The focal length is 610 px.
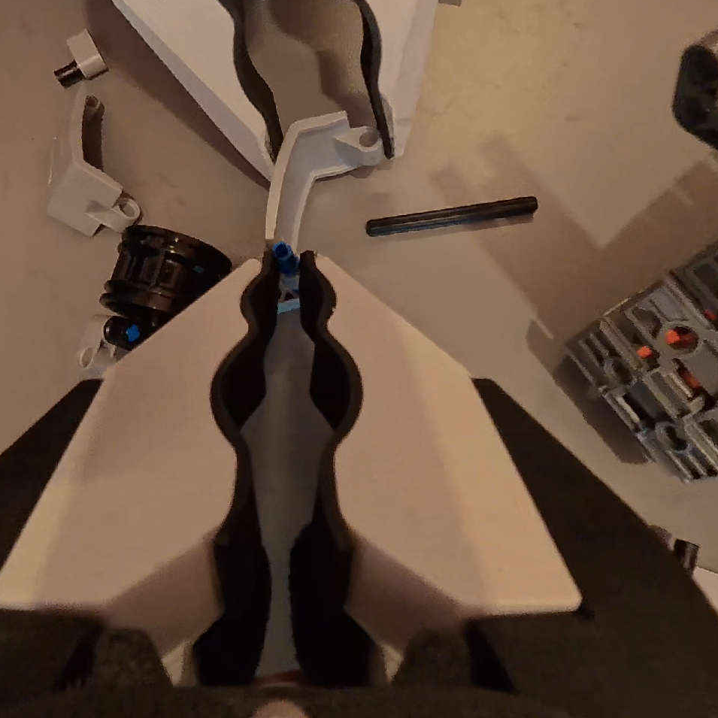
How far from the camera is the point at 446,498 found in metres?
0.078

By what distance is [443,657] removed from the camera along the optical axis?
0.202 feet

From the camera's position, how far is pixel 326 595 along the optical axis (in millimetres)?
156

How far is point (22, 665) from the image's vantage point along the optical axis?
56 mm

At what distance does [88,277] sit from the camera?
17.2 centimetres

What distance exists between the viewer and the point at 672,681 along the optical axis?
0.209 ft

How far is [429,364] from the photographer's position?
0.330 ft

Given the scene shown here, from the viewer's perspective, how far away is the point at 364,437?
3.36 inches

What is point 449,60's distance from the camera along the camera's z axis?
18.6 cm
